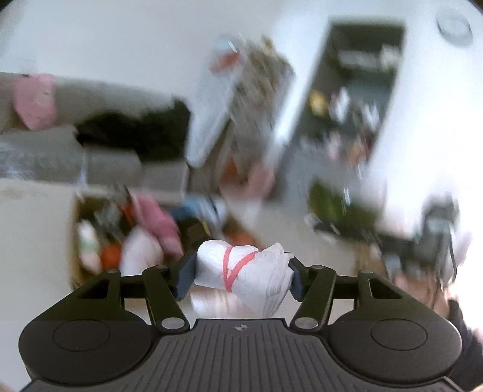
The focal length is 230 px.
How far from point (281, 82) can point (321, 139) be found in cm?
55.7

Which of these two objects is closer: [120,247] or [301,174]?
[120,247]

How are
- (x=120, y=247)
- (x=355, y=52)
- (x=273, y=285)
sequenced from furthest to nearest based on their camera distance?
(x=355, y=52), (x=120, y=247), (x=273, y=285)

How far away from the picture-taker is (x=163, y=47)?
135.8cm

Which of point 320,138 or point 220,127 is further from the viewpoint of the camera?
point 320,138

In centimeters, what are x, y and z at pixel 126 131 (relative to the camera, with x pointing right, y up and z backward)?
(-60.4, 38.2, -102.7)

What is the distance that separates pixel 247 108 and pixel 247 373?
161.5cm

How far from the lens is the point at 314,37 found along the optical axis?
138.1 centimetres

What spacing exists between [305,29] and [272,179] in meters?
1.386

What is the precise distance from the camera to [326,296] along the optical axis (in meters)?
0.071

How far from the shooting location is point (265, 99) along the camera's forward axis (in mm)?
1529

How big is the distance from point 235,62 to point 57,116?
4.206ft

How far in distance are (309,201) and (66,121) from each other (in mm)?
1542

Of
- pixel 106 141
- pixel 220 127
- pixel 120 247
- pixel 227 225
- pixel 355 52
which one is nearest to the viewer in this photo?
pixel 120 247

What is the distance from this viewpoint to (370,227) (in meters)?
0.671

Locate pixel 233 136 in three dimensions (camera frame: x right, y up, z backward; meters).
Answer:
(-0.055, 0.479, -1.542)

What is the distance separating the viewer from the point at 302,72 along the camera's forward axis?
1.500m

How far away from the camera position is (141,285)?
89 millimetres

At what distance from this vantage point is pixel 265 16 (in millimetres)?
1601

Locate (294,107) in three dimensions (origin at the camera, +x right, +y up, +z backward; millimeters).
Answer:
(400, 733, -1565)

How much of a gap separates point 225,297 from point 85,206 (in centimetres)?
29.3

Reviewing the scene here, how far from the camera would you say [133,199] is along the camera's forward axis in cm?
33.5

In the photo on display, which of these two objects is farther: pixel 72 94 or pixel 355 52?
pixel 355 52
